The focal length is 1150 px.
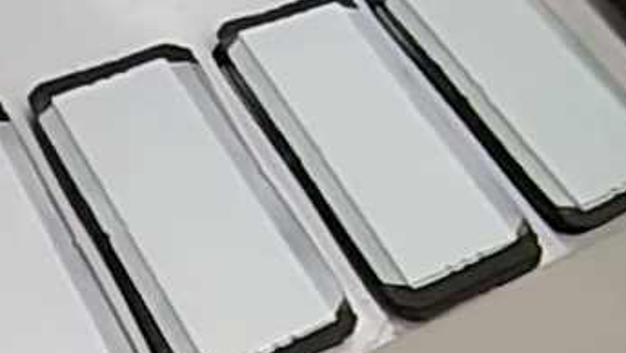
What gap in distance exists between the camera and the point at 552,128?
0.57 m

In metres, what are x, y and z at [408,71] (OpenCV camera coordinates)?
(0.043, -0.047, 0.514)

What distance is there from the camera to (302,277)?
443 millimetres

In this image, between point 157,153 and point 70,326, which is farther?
point 157,153

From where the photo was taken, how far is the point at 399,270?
1.466 feet

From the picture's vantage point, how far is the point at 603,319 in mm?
451

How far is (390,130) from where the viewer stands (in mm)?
485

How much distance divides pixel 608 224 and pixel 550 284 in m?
0.04

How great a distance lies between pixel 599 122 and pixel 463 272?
15.1 cm

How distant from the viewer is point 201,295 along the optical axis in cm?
43.5

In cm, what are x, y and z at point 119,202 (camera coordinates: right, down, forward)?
(-7.8, 1.1, 46.4)

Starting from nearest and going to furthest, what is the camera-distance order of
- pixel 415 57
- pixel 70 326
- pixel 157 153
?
pixel 70 326
pixel 157 153
pixel 415 57

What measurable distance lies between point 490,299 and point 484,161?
65 mm

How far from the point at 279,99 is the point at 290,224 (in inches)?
2.65

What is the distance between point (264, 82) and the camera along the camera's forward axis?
0.51 m

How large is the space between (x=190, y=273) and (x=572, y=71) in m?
0.23

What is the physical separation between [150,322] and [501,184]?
0.511 ft

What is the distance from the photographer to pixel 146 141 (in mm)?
480

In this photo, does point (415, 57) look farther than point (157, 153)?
Yes

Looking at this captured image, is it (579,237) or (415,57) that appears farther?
(415,57)

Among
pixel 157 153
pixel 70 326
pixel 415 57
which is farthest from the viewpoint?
pixel 415 57

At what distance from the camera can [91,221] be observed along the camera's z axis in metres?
0.46

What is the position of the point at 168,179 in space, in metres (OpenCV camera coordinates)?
(-0.059, 0.001, 0.470)
